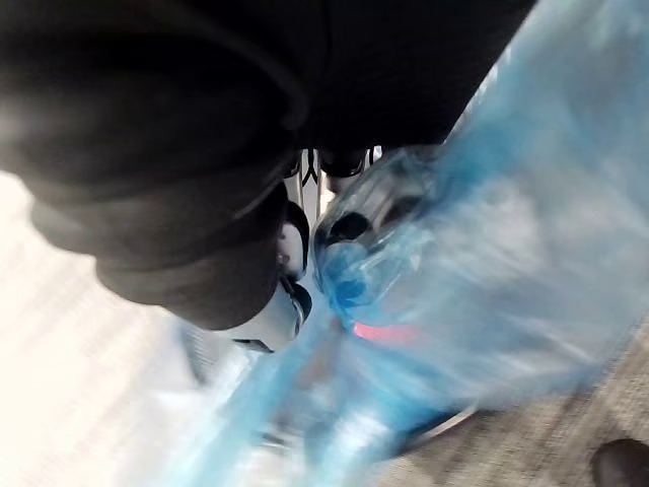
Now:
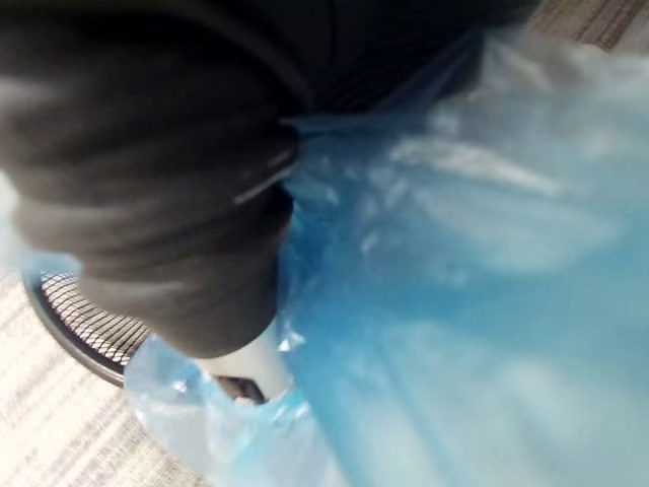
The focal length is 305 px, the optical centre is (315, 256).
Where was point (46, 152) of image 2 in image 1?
on the gripper
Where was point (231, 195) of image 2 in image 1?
on the gripper
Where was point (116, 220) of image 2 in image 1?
moved
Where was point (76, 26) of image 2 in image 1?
on the gripper
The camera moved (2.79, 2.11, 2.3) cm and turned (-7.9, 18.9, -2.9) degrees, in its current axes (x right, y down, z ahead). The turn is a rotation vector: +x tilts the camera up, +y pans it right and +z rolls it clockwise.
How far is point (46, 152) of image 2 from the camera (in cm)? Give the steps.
Match in image 1: it moves with the camera, so can't triangulate
Depth ~ 6.0 cm
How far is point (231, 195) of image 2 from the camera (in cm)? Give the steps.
Match in image 1: it moves with the camera, so can't triangulate
Depth ~ 6.0 cm
